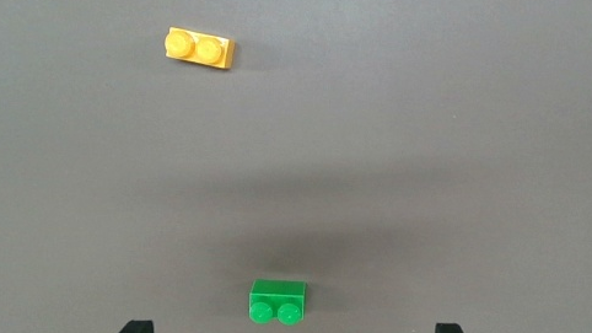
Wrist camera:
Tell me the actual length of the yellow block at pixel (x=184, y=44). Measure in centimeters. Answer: Estimated 6.9 centimeters.
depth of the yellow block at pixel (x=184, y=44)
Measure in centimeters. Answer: About 47.8 centimeters from the camera.
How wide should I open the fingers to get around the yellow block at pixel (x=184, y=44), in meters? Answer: About 0.031 meters, judging by the image.
